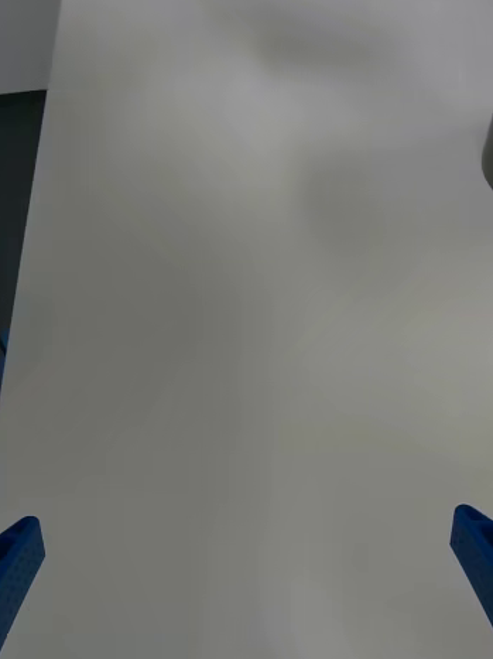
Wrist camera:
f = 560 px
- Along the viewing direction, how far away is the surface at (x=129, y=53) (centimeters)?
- About 65.2 centimeters.
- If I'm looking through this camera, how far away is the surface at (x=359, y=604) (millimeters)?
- Roughly 324 millimeters.
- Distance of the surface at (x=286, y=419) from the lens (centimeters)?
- 39.0 centimeters.
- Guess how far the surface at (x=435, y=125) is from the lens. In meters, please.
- Maybe 0.579 meters.
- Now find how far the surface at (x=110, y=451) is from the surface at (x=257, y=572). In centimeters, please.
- Just about 12.5 centimeters.
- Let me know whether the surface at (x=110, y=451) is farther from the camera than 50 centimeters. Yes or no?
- no
